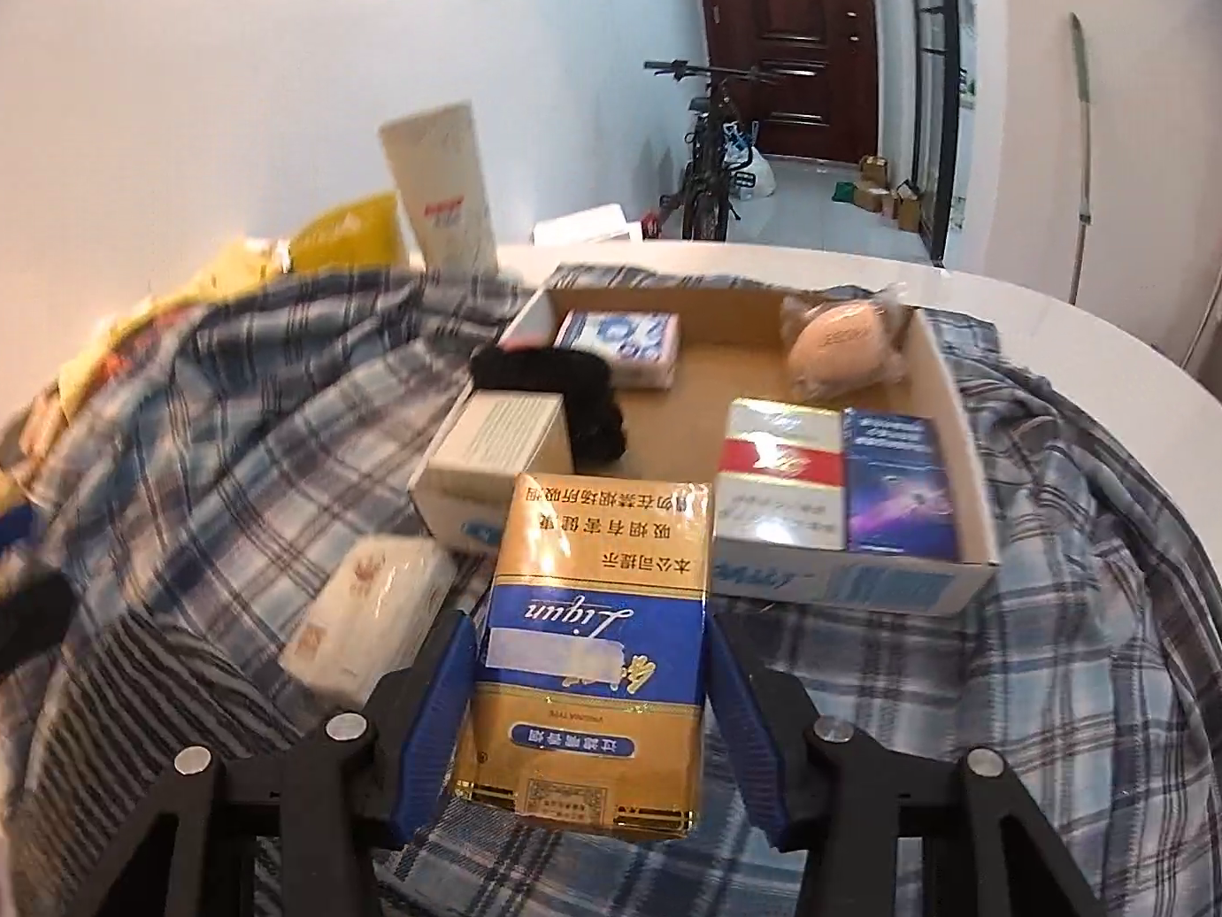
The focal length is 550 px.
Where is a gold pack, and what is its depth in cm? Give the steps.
Position in the image: (596, 645)
Opposite edges: (481, 647), (700, 663)
Apparent size = √((700 − 481)² + (663 − 647)²) = 220 px
Physical size ≈ 4.4 cm
Depth = focal length × physical size / apparent size = 550 × 4.4 / 220 = 11.0 cm
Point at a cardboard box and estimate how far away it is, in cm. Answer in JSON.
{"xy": [850, 583], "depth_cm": 18.4}
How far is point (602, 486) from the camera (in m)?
0.125
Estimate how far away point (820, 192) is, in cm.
268.1
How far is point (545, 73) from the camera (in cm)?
125.6
